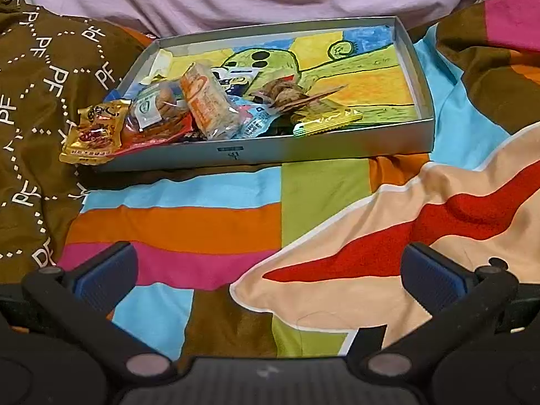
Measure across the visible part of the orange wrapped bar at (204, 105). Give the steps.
True span: about 4.1 cm
Edges: (191, 115), (225, 92)
Span in the image = sqrt((225 - 191)^2 + (115 - 92)^2) = 41 px
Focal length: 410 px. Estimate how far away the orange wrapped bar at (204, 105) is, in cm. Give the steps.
Depth = focal length * true span / span in the image = 410 * 4.1 / 41 = 41.0 cm
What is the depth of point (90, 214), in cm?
36.0
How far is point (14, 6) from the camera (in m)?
0.53
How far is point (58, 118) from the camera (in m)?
0.41
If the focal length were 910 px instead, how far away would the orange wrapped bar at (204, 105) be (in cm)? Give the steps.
Depth = focal length * true span / span in the image = 910 * 4.1 / 41 = 91.0 cm
